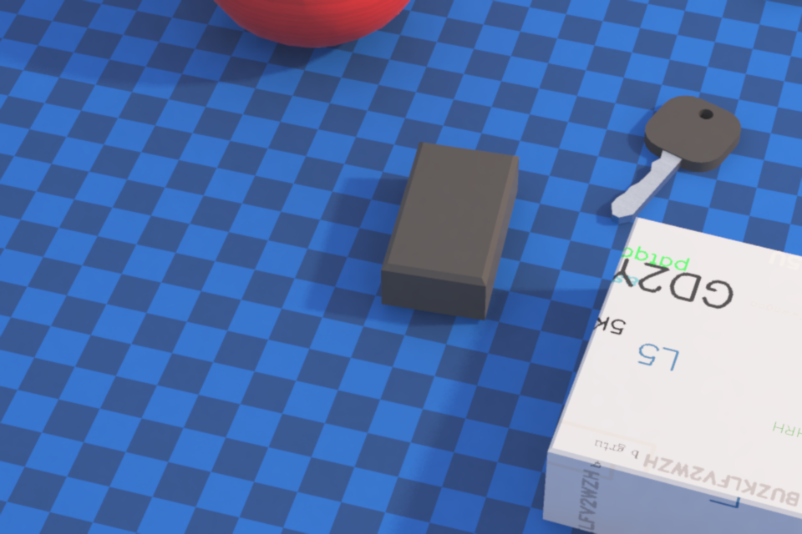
depth of the block seen at 450,231 ... 22 inches.
the key seen at 680,148 depth (from camera) ... 24 inches.
point 657,506 camera distance ... 20 inches.
point 162,503 depth ... 21 inches.
depth to point 682,346 ... 21 inches.
point 637,273 distance from lens ... 21 inches.
point 602,416 camera range ... 20 inches.
est. distance the block seen at 450,231 to point 602,416 ... 3 inches.
